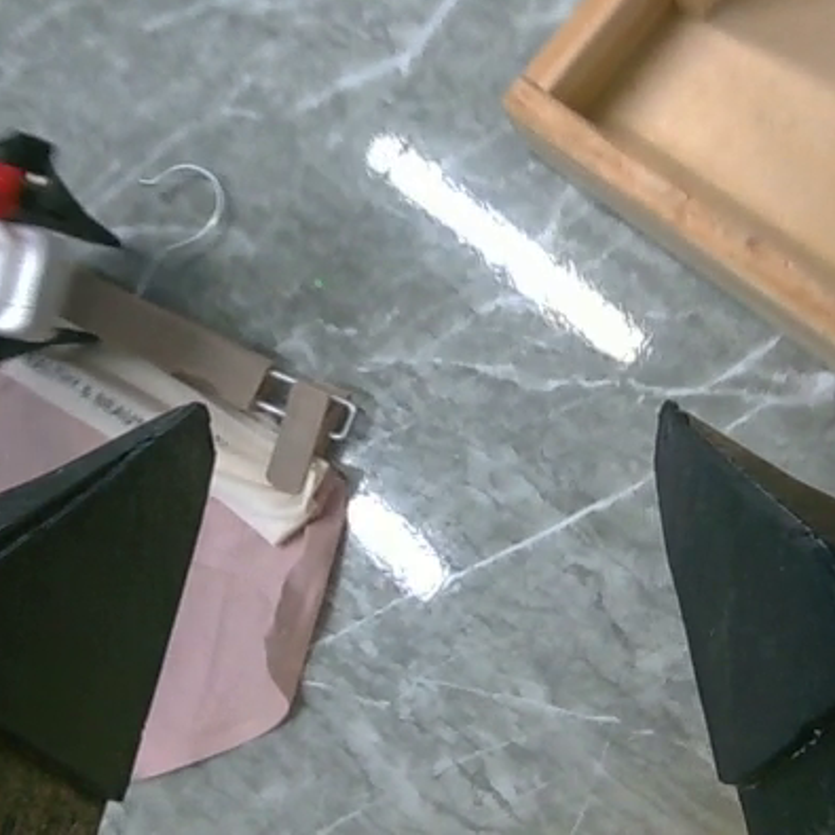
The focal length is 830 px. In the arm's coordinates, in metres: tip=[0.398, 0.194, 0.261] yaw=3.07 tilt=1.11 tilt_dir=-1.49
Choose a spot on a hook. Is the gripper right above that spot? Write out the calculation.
Hook: pixel (184, 168)
Spot straight below the gripper: (611, 474)
Gap right in the picture ≈ -0.235 m
Gap up in the picture ≈ 0.176 m
Picture right, in the arm's axes = (cos(yaw), sin(yaw)) = (cos(3.07), sin(3.07)) = (-0.997, 0.072)
Picture up, in the arm's axes = (-sin(yaw), cos(yaw)) = (-0.072, -0.997)
Move = gap right × picture right + gap up × picture up = -0.235 × (-0.997, 0.072) + 0.176 × (-0.072, -0.997) = (0.222, -0.192) m
New position = tip + move = (0.398, 0.194) + (0.222, -0.192) = (0.620, 0.002) m
Distance to move = √(0.222² + (-0.192)²) = 0.294 m
Lined up (within 0.02 m)? 0.294 ≥ 0.02, so no
